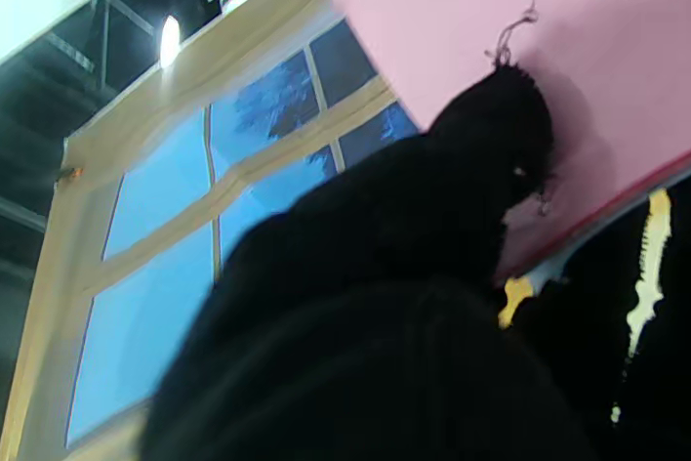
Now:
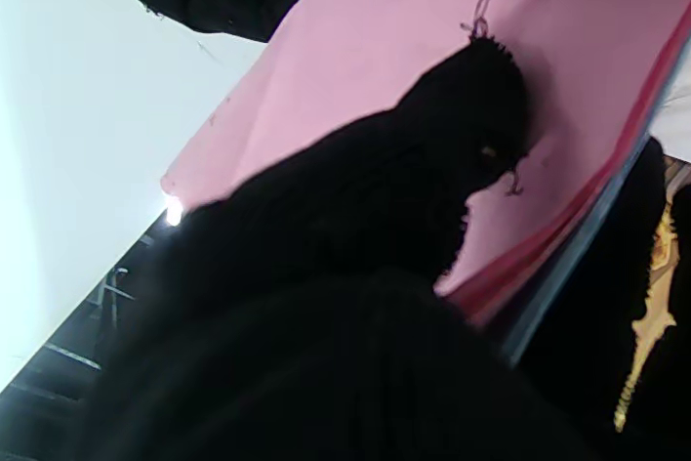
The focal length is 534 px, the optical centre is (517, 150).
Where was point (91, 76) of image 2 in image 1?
out of view
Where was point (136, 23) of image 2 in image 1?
out of view
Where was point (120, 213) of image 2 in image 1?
out of view
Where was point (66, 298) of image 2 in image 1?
out of view
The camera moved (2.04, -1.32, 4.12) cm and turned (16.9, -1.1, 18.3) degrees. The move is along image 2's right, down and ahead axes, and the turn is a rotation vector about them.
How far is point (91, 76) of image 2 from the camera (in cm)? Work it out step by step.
In image 1: out of view, so can't triangulate
Depth by eye ≈ 93.2 cm
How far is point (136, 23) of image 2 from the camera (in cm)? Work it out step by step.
In image 1: out of view, so can't triangulate
Depth by eye ≈ 95.2 cm
